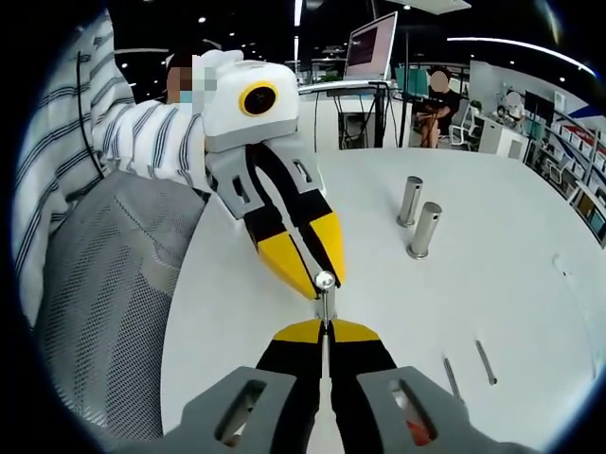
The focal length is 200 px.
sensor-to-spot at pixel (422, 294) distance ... 17.1 centimeters
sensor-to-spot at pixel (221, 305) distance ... 17.9 centimeters
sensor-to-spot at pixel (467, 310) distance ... 14.7 centimeters
